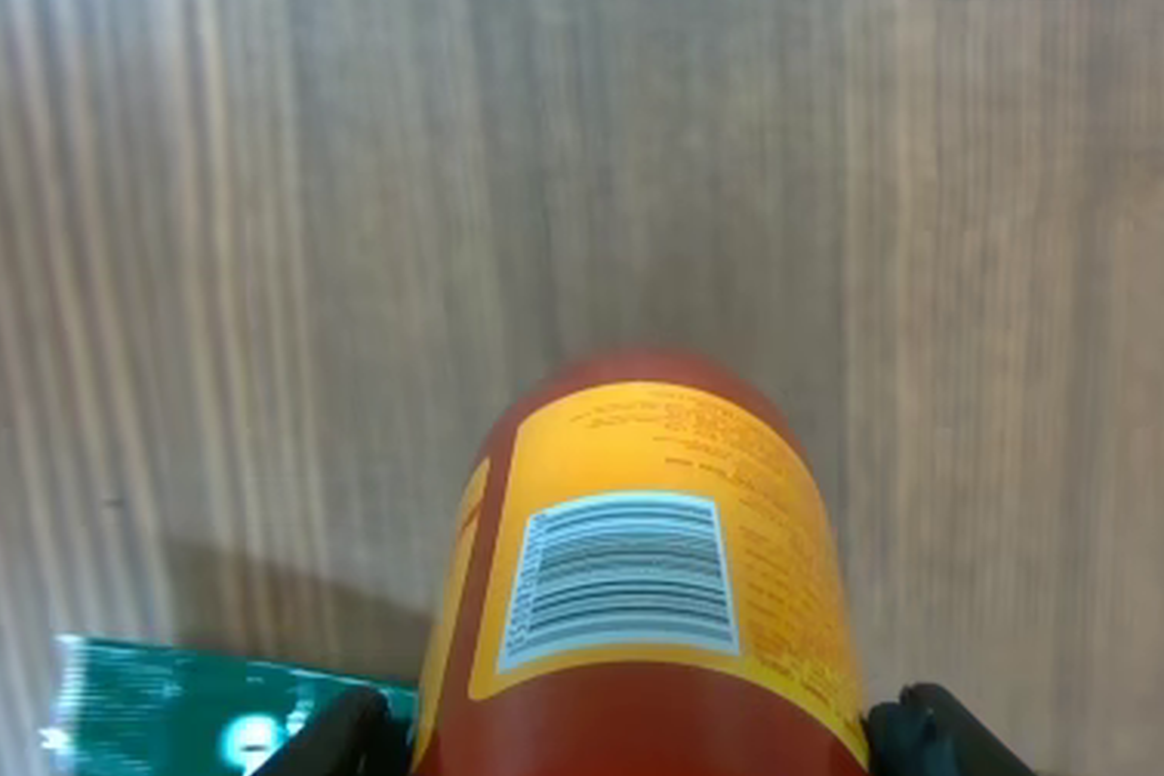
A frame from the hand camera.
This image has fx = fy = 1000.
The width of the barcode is 0.8 inches.
